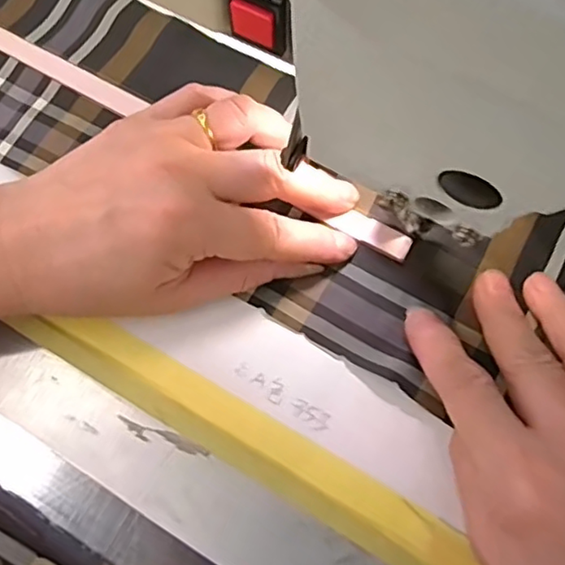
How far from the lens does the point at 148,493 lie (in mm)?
255

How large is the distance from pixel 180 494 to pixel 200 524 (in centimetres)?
1.4

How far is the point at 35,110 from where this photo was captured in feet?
0.990

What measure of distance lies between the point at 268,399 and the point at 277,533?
0.165ft

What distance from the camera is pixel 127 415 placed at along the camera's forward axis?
0.859 feet

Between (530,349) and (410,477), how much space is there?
0.070 m

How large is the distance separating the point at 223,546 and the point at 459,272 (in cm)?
15.1

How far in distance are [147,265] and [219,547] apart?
0.369ft

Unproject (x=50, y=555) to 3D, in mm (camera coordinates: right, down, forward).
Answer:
(-86, 100, 238)

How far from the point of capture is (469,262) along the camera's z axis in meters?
0.286

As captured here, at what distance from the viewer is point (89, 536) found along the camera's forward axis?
250 mm

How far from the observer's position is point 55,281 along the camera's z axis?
23.4cm

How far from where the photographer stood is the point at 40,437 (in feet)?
0.846

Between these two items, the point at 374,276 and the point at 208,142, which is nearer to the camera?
the point at 208,142

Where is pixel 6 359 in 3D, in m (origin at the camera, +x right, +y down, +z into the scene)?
(-0.120, 0.032, 0.267)

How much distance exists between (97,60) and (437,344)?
0.717ft

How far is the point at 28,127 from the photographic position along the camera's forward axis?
0.299m

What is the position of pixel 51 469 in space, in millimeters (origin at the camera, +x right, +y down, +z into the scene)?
(-93, 74, 255)

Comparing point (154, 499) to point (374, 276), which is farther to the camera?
point (374, 276)

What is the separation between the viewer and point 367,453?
0.859 ft
